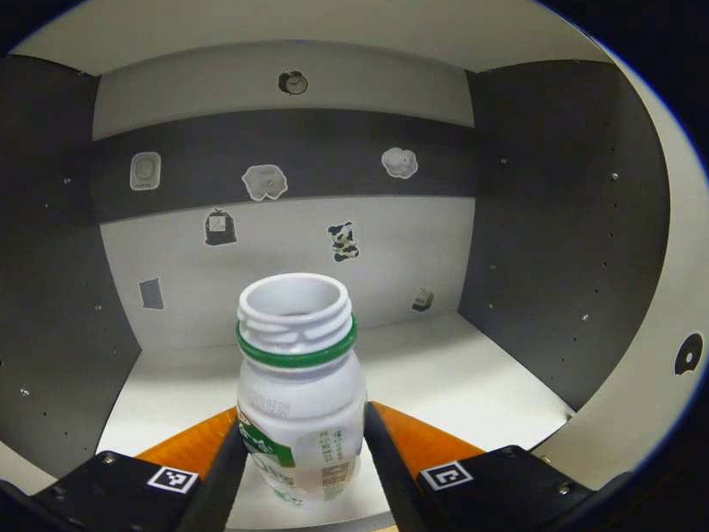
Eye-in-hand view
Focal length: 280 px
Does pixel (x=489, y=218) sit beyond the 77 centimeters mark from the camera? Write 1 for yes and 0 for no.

0

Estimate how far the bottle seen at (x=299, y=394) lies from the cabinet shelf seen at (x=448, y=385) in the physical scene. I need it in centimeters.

Close to 26.8 centimeters.

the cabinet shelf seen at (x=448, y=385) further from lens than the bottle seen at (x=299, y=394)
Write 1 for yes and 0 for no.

1

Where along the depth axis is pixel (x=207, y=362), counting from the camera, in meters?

The camera is 0.293 meters from pixel (x=207, y=362).

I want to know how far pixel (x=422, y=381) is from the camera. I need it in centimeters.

That's 28.7 centimeters.

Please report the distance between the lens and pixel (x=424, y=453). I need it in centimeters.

Roughly 7.9 centimeters.

